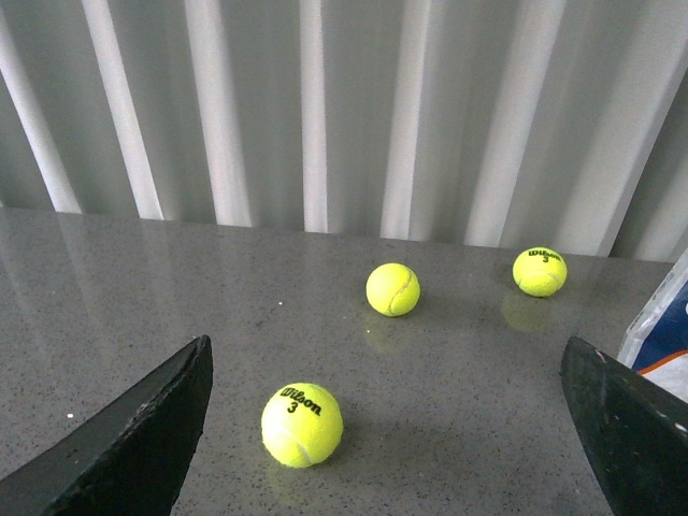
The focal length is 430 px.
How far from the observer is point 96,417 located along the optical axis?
71mm

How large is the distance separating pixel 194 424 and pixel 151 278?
0.566 metres

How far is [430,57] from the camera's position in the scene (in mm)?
561

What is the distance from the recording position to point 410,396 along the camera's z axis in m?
0.439

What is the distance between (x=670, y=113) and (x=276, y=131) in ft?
1.873

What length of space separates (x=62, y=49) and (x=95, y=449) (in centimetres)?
76.8

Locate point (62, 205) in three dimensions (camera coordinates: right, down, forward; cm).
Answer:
(-51.1, -10.7, 77.4)

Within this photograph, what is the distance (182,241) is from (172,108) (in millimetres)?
210

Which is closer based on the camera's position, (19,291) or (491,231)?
(19,291)

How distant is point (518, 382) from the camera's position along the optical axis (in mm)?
462

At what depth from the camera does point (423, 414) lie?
1.376 feet

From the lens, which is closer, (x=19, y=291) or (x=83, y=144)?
(x=19, y=291)

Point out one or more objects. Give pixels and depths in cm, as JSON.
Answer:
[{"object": "can", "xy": [662, 332], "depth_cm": 33.4}]

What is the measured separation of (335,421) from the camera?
1.161ft

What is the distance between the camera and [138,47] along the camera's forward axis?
60.6cm

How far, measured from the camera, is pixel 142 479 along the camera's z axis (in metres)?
0.072

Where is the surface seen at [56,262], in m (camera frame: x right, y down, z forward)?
(-0.424, -0.002, 0.628)

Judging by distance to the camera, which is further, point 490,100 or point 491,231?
point 491,231
